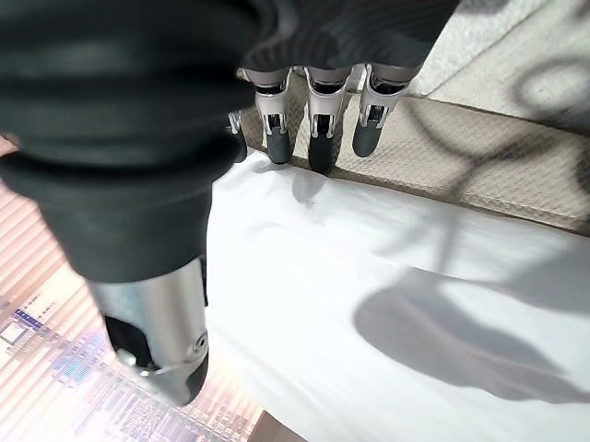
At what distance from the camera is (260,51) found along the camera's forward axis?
0.073 metres

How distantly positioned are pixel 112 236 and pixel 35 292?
3.568 feet

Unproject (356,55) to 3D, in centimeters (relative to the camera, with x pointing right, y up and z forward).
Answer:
(2.0, 4.9, 8.0)

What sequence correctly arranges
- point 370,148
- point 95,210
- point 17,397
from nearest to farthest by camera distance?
point 95,210, point 370,148, point 17,397

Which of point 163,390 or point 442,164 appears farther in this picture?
point 442,164

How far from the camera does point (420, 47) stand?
0.256ft

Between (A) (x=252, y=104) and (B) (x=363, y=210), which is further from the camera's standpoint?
(B) (x=363, y=210)

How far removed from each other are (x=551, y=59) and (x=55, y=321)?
1133 mm

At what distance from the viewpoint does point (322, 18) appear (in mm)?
62

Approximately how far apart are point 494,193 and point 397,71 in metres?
0.099

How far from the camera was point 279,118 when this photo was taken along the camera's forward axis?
0.503 feet

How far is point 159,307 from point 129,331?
0.034 ft

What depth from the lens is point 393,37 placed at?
72 millimetres

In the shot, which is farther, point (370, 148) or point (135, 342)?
point (370, 148)

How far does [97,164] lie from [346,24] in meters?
0.059

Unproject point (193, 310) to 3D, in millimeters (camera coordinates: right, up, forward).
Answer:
(-23, -20, 76)

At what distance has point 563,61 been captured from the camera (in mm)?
133

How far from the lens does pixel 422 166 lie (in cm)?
17.1

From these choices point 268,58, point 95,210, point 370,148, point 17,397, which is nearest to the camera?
point 95,210

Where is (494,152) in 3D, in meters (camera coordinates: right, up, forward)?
(0.114, 0.044, 0.157)

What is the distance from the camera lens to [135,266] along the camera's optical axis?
0.061 meters

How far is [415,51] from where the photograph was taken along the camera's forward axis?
0.080 metres

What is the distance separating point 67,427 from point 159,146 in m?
1.084
